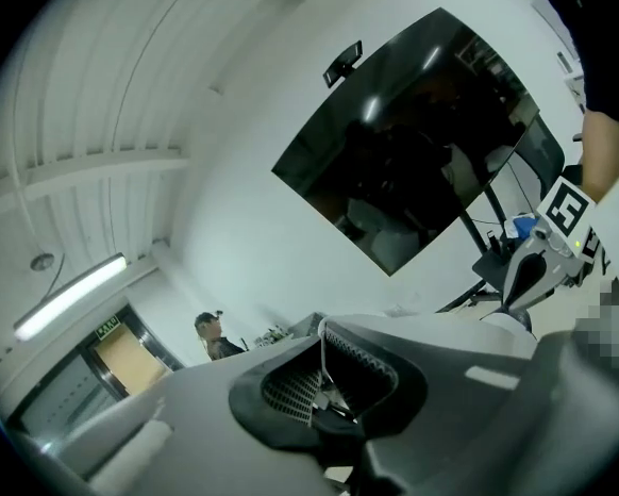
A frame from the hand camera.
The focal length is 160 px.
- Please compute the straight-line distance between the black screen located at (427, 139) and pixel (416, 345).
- About 0.68 m
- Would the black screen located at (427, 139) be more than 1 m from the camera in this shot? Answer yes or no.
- No
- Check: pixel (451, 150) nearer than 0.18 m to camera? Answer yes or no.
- No
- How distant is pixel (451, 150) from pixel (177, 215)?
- About 2.35 m
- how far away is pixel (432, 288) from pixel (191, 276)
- About 2.68 m
